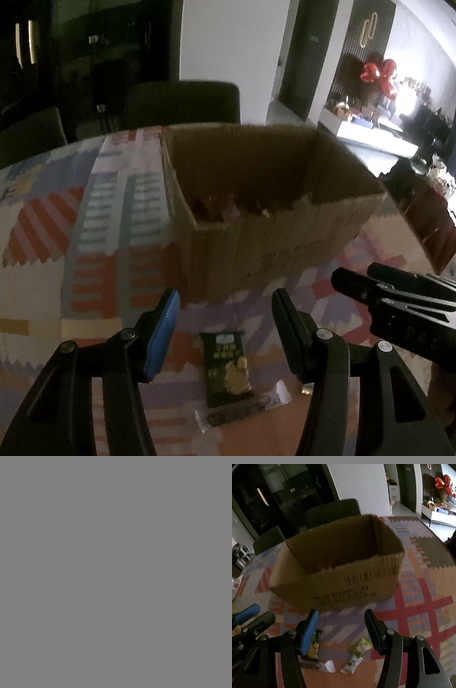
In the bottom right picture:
Straight-line distance, the spot at (288, 652) to the small pale green wrapped snacks at pixel (361, 647): 182mm.
Of the pair the small pale green wrapped snacks at pixel (361, 647) and the spot at (288, 652), the one farther out is the small pale green wrapped snacks at pixel (361, 647).
The photo places the spot at (286, 555) at a depth of 237mm.
The spot at (377, 597) sits 222mm from the camera.
Ranking the spot at (396, 526) and the spot at (369, 502) by depth, the farther comes out as the spot at (369, 502).
Of the spot at (317, 538) and the spot at (391, 547), the camera is closer to the spot at (391, 547).
The distance of the spot at (377, 597) from the spot at (369, 502) is about 1278mm.
